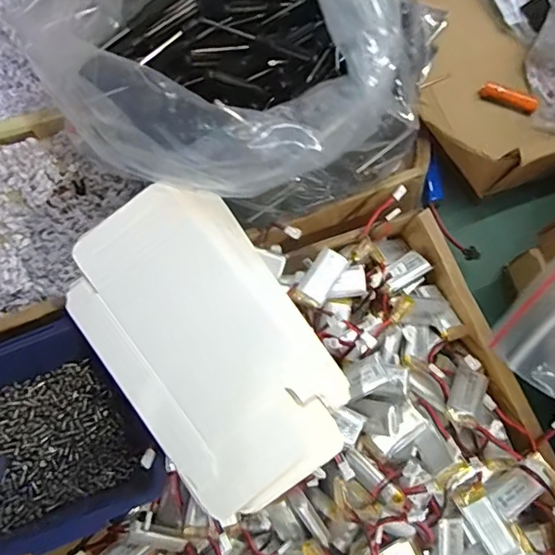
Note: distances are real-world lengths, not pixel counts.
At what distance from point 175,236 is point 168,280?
0.086 ft

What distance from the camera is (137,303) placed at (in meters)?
0.287

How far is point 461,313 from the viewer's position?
0.346 metres

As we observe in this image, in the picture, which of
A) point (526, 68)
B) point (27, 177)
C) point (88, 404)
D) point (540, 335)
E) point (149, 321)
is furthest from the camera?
point (526, 68)

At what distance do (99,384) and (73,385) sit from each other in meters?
0.018

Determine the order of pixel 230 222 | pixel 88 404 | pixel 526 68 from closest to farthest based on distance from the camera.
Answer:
pixel 230 222
pixel 88 404
pixel 526 68

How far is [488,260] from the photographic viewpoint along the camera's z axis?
0.417 meters

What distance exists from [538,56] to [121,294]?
401 millimetres

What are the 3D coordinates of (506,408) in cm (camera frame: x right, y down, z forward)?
(14.9, 8.6, 32.7)

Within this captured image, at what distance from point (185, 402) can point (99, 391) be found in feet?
0.385

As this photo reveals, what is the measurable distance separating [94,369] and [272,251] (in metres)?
0.153

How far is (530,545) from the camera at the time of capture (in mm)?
311

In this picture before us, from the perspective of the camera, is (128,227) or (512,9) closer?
(128,227)

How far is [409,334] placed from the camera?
12.90 inches

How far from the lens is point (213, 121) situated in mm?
274

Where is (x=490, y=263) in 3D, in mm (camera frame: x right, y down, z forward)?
(176, -12, 416)

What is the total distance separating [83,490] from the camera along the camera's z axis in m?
0.330

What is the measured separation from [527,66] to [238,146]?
31.4cm

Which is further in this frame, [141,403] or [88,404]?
[88,404]

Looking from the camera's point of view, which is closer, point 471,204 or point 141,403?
point 141,403

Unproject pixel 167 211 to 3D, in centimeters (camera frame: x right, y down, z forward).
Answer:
(-6.5, -3.9, 29.6)

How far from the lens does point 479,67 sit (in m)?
0.447

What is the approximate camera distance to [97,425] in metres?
0.350
